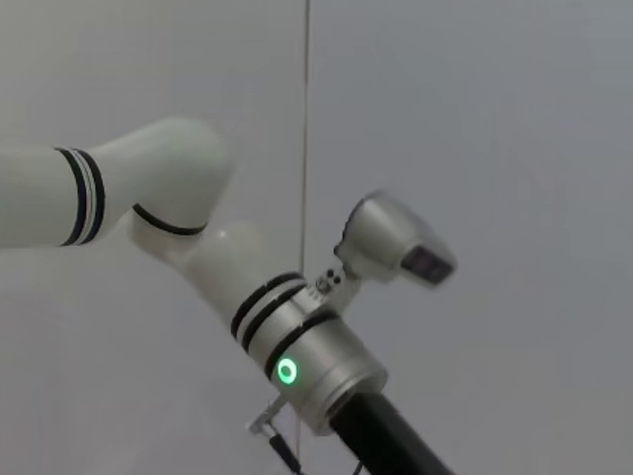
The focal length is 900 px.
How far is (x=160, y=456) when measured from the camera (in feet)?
2.339

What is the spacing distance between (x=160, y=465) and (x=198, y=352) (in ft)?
0.313

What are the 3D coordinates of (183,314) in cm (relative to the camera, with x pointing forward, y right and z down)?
(71.9, -10.7, 6.2)

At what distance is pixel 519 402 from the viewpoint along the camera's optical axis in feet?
2.489

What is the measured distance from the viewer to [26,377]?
2.289 ft

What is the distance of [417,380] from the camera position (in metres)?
0.748

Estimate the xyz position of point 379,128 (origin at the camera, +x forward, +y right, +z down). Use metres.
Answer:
(0.738, 0.051, -0.088)

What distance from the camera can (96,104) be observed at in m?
0.708

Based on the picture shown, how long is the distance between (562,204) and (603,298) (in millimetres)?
86

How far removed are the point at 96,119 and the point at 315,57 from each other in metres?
0.181

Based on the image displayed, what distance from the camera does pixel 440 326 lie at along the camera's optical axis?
2.460ft

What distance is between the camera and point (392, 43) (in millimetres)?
736

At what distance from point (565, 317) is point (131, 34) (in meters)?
0.421

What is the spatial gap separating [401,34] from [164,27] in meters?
0.189

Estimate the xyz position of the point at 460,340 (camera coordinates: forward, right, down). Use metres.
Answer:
(0.752, 0.120, 0.085)

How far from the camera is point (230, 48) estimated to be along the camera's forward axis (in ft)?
2.360

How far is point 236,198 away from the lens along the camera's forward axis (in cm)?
72.4

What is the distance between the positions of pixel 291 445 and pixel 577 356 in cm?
25.0
